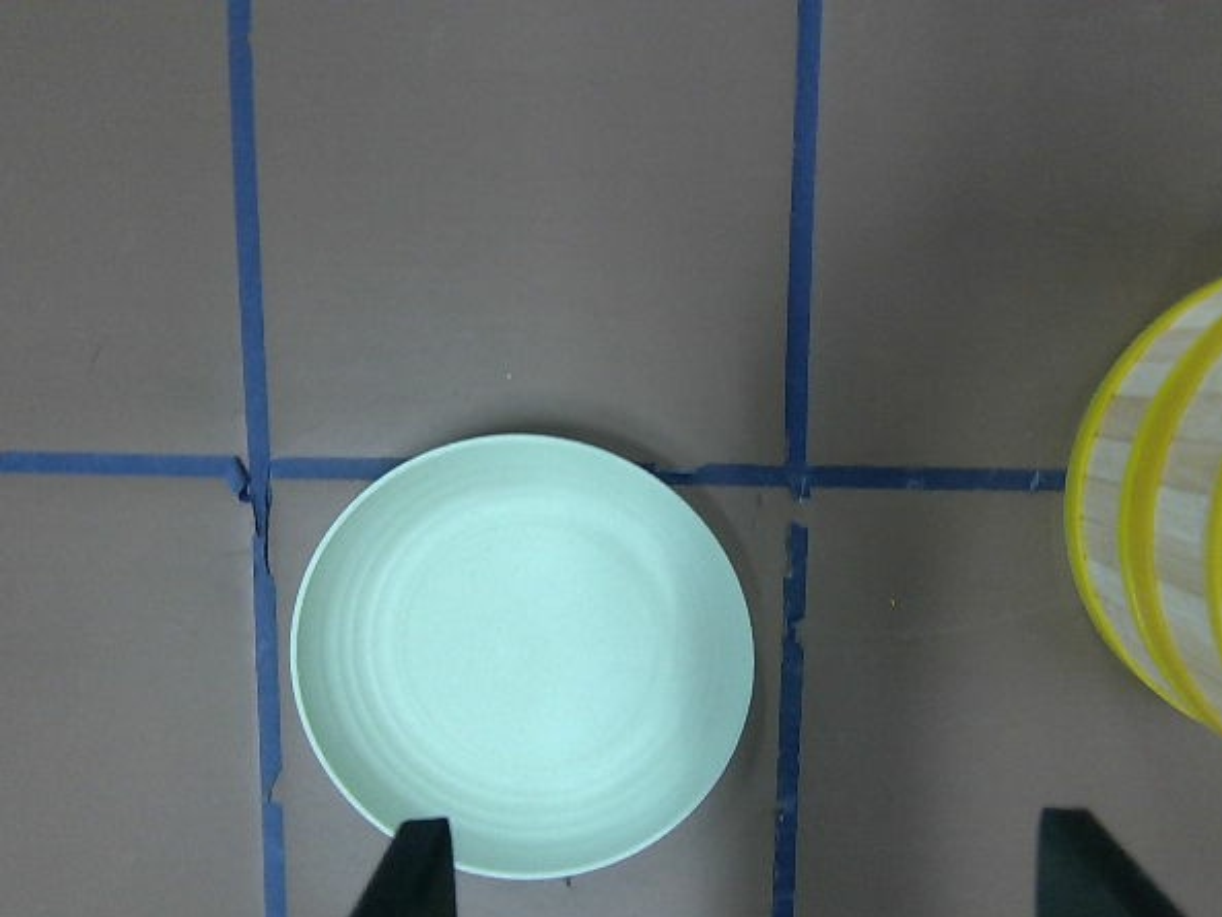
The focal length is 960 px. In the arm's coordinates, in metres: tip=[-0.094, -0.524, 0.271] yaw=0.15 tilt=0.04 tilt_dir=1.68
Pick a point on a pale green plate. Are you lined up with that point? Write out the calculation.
Pale green plate: pixel (524, 660)
Where the gripper would land: (697, 581)
Offset right in the image ≈ -0.080 m
Offset up in the image ≈ -0.038 m
Image right, in the arm's axes = (cos(yaw), sin(yaw)) = (cos(0.15), sin(0.15)) = (0.989, 0.149)
Image up, in the arm's axes = (-sin(yaw), cos(yaw)) = (-0.149, 0.989)
Move = offset right · image right + offset up · image up = -0.080 · (0.989, 0.149) + (-0.038) · (-0.149, 0.989) = (-0.073, -0.050) m
New position = tip + move = (-0.094, -0.524) + (-0.073, -0.050) = (-0.167, -0.574) m
Length of the move = √((-0.073)² + (-0.050)²) = 0.088 m
Lined up (within 0.02 m)? 0.088 ≥ 0.02, so no
